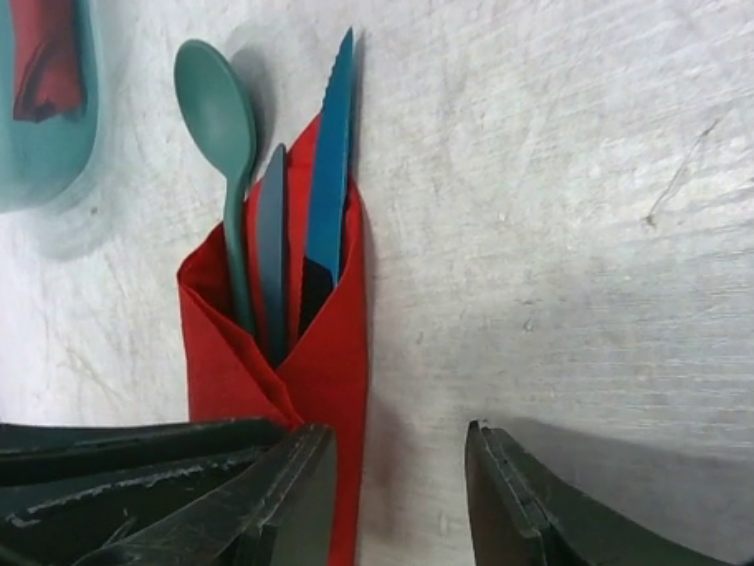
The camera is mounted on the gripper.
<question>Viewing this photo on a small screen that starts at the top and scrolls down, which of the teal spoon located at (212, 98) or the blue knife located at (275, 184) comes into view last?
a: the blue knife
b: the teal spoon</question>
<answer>a</answer>
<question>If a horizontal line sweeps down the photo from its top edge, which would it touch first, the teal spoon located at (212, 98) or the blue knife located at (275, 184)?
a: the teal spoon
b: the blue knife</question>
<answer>a</answer>
